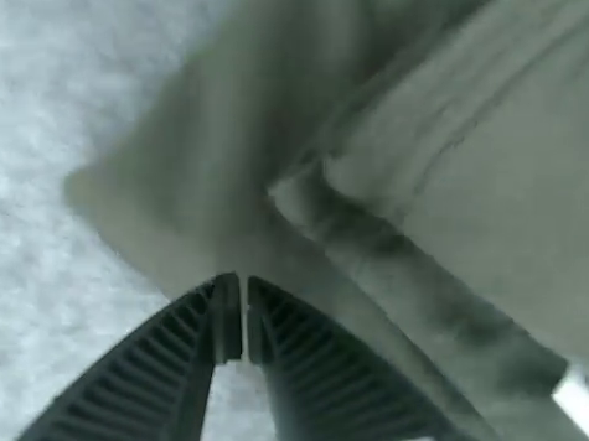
From this vantage point, how far off is the olive shirt seen at (475, 145) (inches)?
5.5 inches

Quick one: depth of point (429, 43) (inches)?
5.4 inches

Estimate the camera's range to point (368, 139). Measure in inches.
5.5 inches

What's the camera's distance to point (225, 148) (inches)?
5.8 inches

